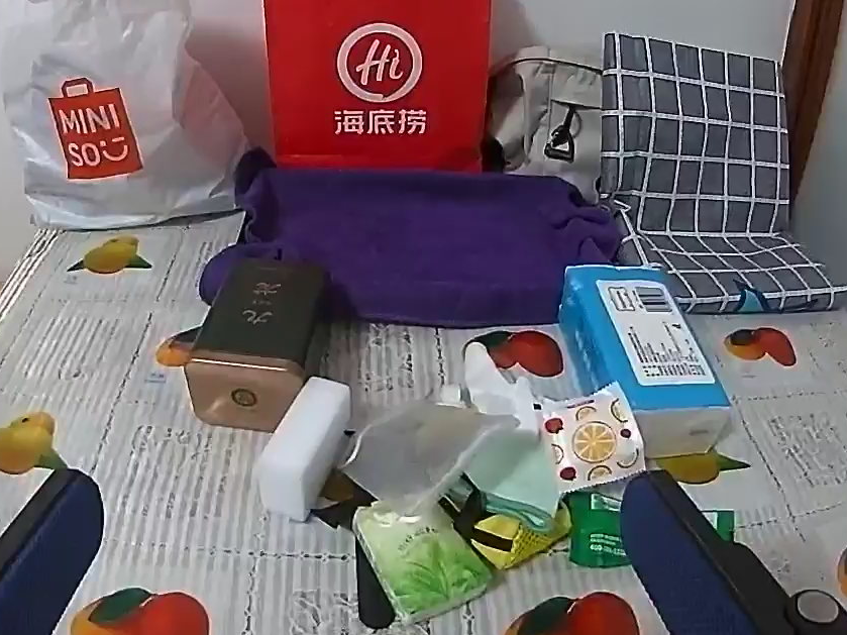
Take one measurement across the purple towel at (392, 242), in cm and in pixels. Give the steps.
Physical size ~ 34.2 cm
Opposite edges: (242, 229), (610, 262)
Apparent size = sqrt((610 - 242)**2 + (262 - 229)**2) = 369 px
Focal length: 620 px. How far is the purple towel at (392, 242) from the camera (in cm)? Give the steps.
Depth = focal length * physical size / apparent size = 620 * 34.2 / 369 = 57.5 cm
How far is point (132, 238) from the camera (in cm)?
61.4
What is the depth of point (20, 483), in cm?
37.2
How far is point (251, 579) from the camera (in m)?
0.33
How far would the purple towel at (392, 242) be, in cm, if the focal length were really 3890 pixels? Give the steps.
Depth = focal length * physical size / apparent size = 3890 * 34.2 / 369 = 360.5 cm
